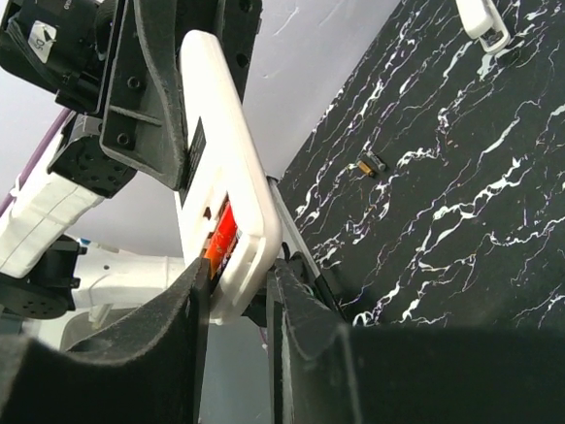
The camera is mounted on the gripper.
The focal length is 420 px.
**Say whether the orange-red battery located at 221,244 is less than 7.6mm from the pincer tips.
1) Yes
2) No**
2

